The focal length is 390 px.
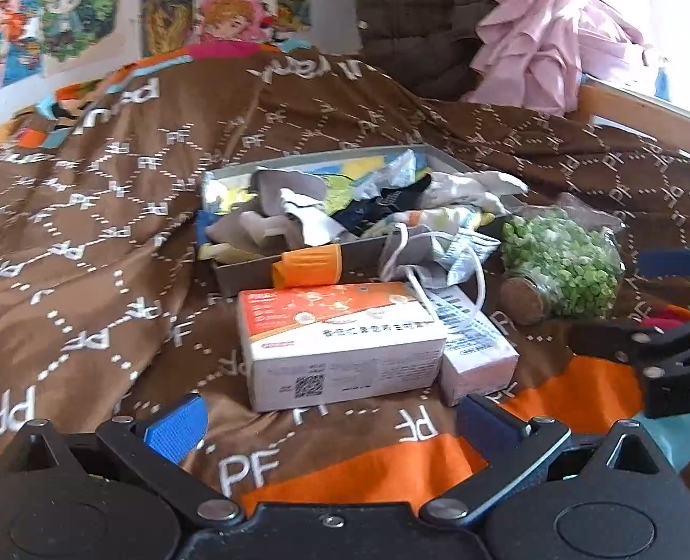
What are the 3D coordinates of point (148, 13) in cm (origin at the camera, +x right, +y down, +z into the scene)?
(-56.1, -79.5, 84.1)

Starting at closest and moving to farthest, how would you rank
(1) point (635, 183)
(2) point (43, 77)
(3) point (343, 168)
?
(1) point (635, 183), (3) point (343, 168), (2) point (43, 77)

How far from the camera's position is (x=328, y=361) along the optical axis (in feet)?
0.76

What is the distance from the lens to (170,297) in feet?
1.06

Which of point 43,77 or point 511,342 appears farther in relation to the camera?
point 43,77

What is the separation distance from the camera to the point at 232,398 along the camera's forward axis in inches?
8.98

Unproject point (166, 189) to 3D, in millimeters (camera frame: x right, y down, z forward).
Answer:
(-247, -130, 497)

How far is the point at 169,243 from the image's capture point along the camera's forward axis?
0.40m

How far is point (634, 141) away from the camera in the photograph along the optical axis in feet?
1.43

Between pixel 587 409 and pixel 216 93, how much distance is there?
2.384ft

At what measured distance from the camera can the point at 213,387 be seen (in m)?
0.23

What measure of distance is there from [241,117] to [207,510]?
0.66 metres

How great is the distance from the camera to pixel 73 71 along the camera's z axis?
2.687ft

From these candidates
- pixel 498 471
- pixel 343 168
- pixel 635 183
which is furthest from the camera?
pixel 343 168

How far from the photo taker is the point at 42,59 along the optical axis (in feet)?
2.45

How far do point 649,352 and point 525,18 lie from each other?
0.77m

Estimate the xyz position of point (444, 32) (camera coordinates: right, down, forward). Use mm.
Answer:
(240, -595, 778)

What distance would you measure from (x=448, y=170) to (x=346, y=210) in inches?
10.34

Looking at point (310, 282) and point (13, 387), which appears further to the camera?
point (310, 282)

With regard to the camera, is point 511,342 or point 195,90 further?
point 195,90

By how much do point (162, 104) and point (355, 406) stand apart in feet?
2.07

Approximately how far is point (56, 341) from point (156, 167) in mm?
381

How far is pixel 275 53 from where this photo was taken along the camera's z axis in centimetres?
72.3
